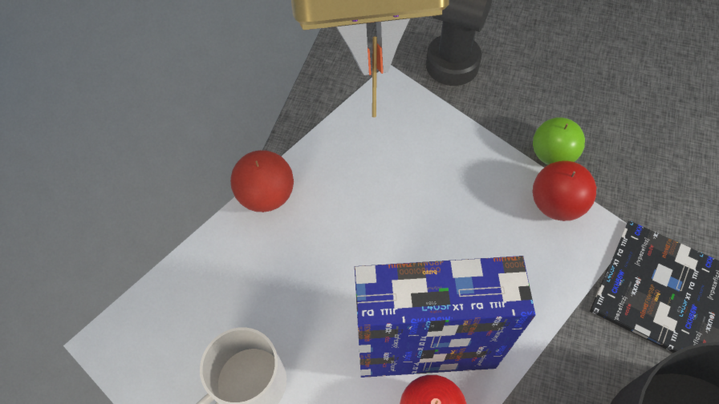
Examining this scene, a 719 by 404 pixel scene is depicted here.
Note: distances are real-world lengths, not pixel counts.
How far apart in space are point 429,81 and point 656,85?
34.5 centimetres

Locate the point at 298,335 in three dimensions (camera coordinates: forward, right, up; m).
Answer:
(0.748, -0.075, -0.164)

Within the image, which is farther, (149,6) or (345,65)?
(149,6)

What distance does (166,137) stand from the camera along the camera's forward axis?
171.6cm

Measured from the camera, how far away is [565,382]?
71.7 centimetres

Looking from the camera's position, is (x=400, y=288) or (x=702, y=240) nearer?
(x=400, y=288)

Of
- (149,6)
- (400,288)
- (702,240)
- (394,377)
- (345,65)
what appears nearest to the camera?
(400,288)

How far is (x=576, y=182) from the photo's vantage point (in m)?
0.76

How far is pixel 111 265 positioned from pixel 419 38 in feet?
3.27

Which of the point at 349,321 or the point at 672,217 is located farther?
the point at 672,217

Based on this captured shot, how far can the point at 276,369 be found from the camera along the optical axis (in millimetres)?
648

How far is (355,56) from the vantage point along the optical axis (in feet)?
1.68

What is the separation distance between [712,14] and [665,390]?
0.65 meters

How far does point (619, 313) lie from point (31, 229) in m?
1.44

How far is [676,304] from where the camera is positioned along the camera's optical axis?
752mm

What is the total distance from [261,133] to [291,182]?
950 mm

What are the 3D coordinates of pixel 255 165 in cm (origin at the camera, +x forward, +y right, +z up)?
(77.8, -13.3, 4.7)

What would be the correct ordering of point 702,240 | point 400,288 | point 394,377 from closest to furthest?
point 400,288, point 394,377, point 702,240

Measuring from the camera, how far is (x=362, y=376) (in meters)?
0.72

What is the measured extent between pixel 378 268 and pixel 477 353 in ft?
0.56

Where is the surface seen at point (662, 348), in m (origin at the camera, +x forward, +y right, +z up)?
(0.735, 0.366, -0.177)

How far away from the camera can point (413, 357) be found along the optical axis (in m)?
0.65

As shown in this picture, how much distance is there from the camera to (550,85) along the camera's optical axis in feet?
3.06
